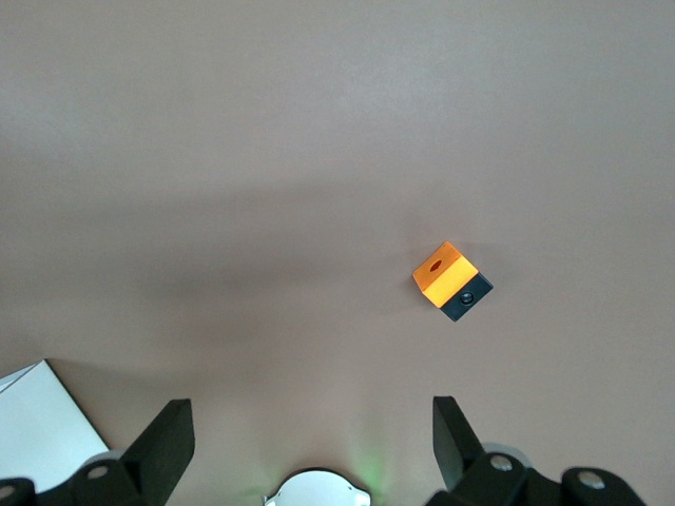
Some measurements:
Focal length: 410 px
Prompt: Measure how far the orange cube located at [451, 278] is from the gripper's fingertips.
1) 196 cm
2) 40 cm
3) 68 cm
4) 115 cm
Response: 2

